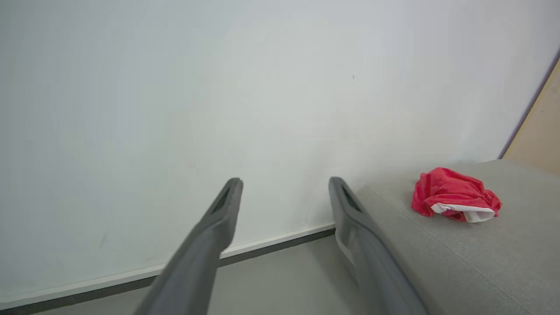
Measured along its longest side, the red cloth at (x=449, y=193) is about 20.1 centimetres.
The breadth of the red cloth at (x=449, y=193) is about 10.6 centimetres.
